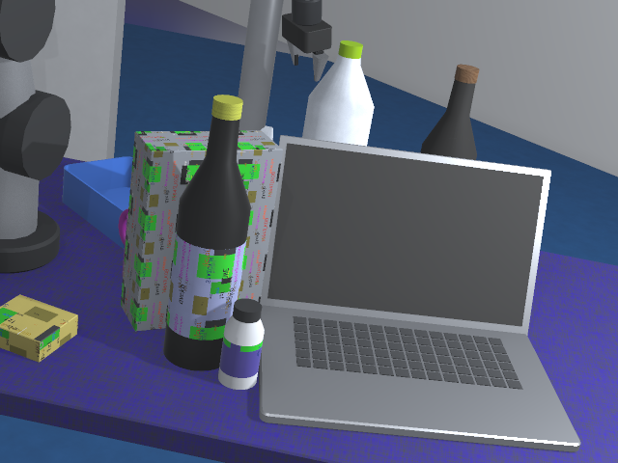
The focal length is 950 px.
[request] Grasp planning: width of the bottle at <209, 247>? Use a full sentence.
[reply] The estimated width of the bottle at <209, 247> is 7.3cm.
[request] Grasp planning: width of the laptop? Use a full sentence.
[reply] The estimated width of the laptop is 34.3cm.
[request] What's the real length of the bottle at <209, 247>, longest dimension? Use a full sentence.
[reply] Judging from the image, the bottle at <209, 247> is about 30.6cm long.
